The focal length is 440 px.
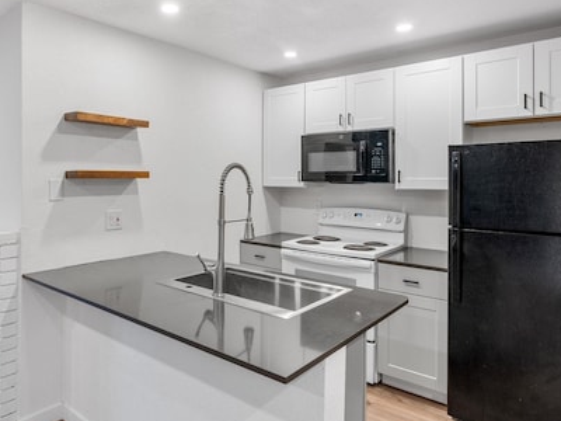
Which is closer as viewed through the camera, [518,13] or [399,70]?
[518,13]

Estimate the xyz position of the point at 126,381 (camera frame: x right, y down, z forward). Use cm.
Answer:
(-75, 83, 212)

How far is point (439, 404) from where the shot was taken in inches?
119

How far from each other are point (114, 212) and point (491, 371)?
7.72ft

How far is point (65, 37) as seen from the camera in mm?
2358

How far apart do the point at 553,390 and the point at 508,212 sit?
0.91m

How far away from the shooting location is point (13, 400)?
2.30 m

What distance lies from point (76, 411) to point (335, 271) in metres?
1.84

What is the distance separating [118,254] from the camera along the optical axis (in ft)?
8.99

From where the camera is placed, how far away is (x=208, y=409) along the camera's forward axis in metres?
1.77

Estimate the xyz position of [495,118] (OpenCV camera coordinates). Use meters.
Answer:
(1.33, -0.59, 2.94)

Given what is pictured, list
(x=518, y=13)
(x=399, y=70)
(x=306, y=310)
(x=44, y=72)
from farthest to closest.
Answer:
(x=399, y=70) > (x=518, y=13) > (x=44, y=72) > (x=306, y=310)

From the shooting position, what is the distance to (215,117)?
11.4 ft

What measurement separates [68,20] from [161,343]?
1.89 meters

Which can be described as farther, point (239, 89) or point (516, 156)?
point (239, 89)

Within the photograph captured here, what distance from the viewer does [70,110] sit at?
2.42 m

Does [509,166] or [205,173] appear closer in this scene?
[509,166]

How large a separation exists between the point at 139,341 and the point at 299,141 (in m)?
2.30

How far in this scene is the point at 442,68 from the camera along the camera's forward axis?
10.1 feet

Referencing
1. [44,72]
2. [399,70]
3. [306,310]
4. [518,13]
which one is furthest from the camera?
[399,70]

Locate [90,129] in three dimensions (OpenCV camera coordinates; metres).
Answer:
(-1.17, -0.49, 2.54)

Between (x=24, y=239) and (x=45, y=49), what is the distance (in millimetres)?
1064

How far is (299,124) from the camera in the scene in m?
3.79
